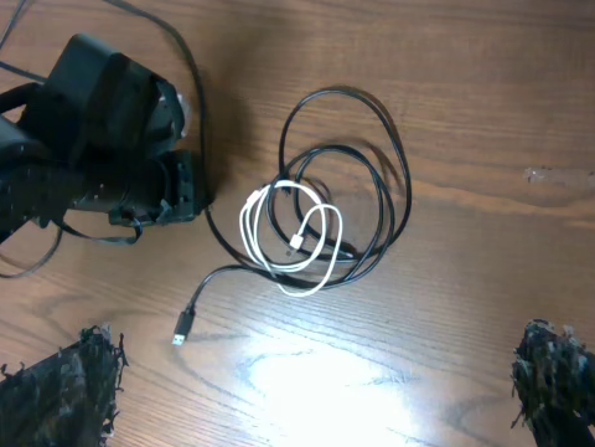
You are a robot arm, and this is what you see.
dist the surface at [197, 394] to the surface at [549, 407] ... 47.4 cm
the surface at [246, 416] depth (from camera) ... 47.1 cm
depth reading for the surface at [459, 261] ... 40.9 cm
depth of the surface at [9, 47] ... 58.6 cm
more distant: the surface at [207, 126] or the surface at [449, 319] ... the surface at [207, 126]
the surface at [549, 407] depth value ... 8.2 cm
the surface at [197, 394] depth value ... 49.0 cm
